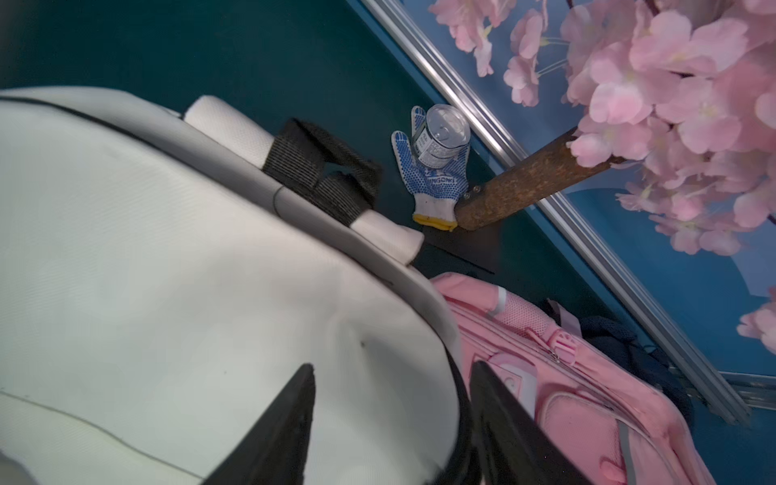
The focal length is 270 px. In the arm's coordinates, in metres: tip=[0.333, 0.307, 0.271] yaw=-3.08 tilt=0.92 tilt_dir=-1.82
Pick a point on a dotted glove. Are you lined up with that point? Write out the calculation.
Dotted glove: at (437, 180)
Where the gripper would land, going straight down: (305, 365)
Offset right in the image: about 0.180 m
Offset up in the image: about 0.264 m
Image right, in the arm's axes = (cos(yaw), sin(yaw)) = (cos(-3.08), sin(-3.08)) = (-0.998, -0.062)
Image up, in the arm's axes = (-sin(yaw), cos(yaw)) = (0.062, -0.998)
Move = offset right * image right + offset up * image up = 0.180 * (-0.998, -0.062) + 0.264 * (0.062, -0.998) = (-0.163, -0.275) m
Goal = tip + move = (0.333, 0.307) + (-0.163, -0.275) = (0.170, 0.032) m
Distance to move = sqrt((-0.163)^2 + (-0.275)^2) = 0.320 m
Lined up (within 0.02 m)? 0.320 >= 0.02, so no
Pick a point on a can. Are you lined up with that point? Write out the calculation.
Can: at (441, 134)
Where the gripper would land, going straight down: (305, 365)
Offset right in the image: about 0.162 m
Offset up in the image: about 0.312 m
Image right, in the arm's axes = (cos(yaw), sin(yaw)) = (cos(-3.08), sin(-3.08)) = (-0.998, -0.062)
Image up, in the arm's axes = (-sin(yaw), cos(yaw)) = (0.062, -0.998)
Move = offset right * image right + offset up * image up = 0.162 * (-0.998, -0.062) + 0.312 * (0.062, -0.998) = (-0.142, -0.321) m
Goal = tip + move = (0.333, 0.307) + (-0.142, -0.321) = (0.191, -0.014) m
Distance to move = sqrt((-0.142)^2 + (-0.321)^2) = 0.351 m
Lined up (within 0.02 m)? 0.351 >= 0.02, so no
